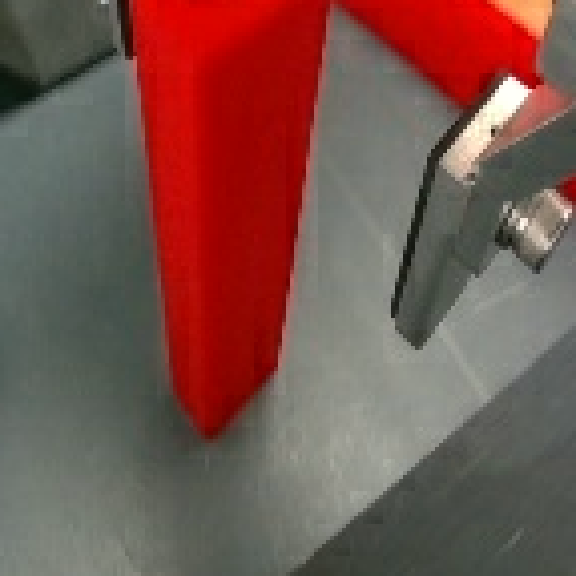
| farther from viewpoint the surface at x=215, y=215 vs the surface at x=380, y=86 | The surface at x=380, y=86. |
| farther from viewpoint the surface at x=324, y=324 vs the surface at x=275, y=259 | The surface at x=324, y=324. |
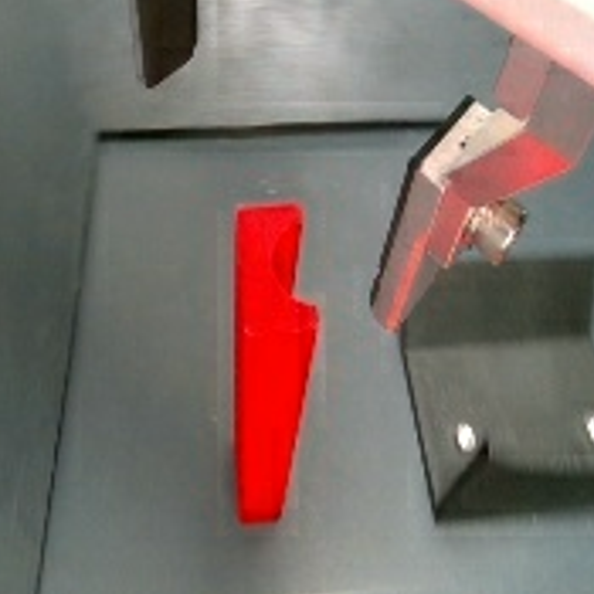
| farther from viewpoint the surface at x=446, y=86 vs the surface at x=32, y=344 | The surface at x=446, y=86. |
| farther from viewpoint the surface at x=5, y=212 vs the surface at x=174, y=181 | The surface at x=174, y=181. |
